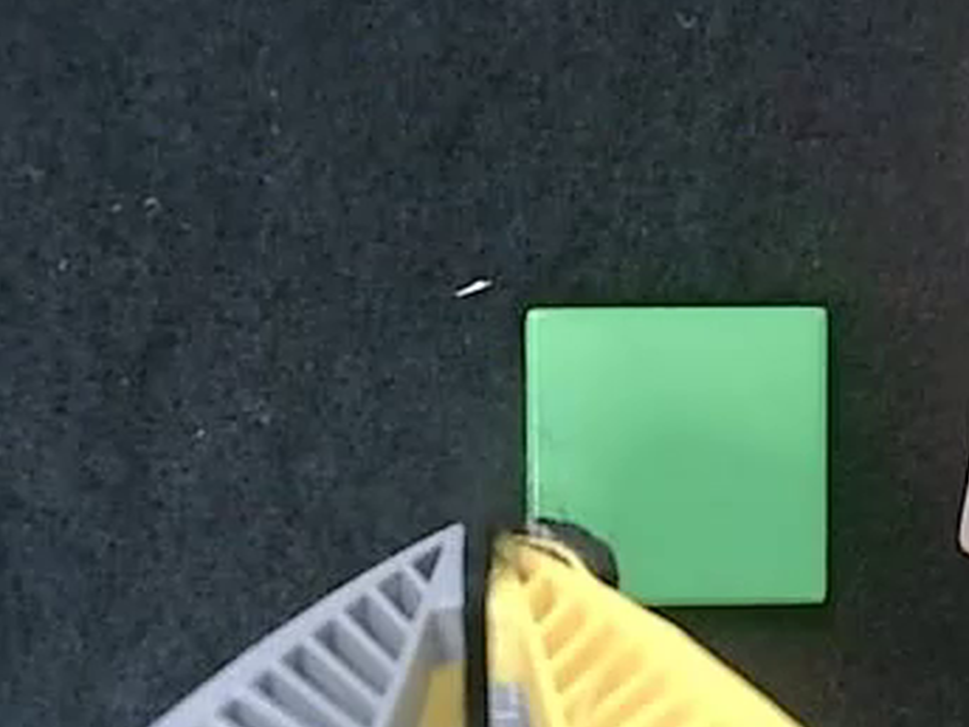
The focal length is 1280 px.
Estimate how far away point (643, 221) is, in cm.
15.8
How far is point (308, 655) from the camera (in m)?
0.111
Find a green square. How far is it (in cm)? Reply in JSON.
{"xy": [671, 418], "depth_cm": 14.9}
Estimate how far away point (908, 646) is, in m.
0.160
